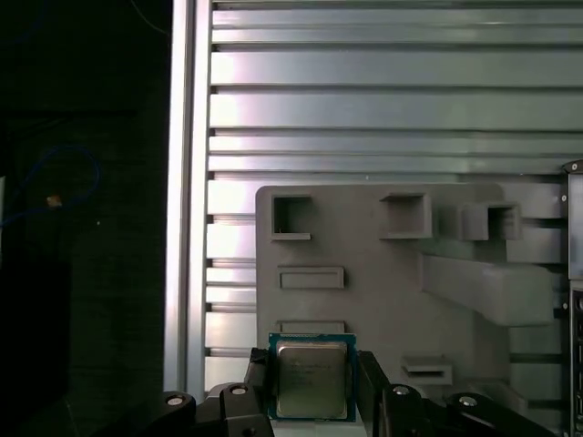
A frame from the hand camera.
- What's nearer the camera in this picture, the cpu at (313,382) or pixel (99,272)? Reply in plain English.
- Comparing how far the cpu at (313,382) and pixel (99,272) are from the camera, the nearer is the cpu at (313,382).
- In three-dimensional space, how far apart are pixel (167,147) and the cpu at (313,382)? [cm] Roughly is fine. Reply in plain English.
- Between pixel (167,147) and the cpu at (313,382), the distance is 117 centimetres.
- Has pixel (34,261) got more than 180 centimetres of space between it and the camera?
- No.
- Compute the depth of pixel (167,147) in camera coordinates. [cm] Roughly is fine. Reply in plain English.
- In this image, the depth of pixel (167,147) is roughly 119 centimetres.
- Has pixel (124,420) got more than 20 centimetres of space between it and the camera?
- No.
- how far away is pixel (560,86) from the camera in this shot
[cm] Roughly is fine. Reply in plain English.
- The depth of pixel (560,86) is 32 centimetres.
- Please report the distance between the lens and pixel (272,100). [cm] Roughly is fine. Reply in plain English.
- From where the picture was taken, pixel (272,100) is about 33 centimetres away.
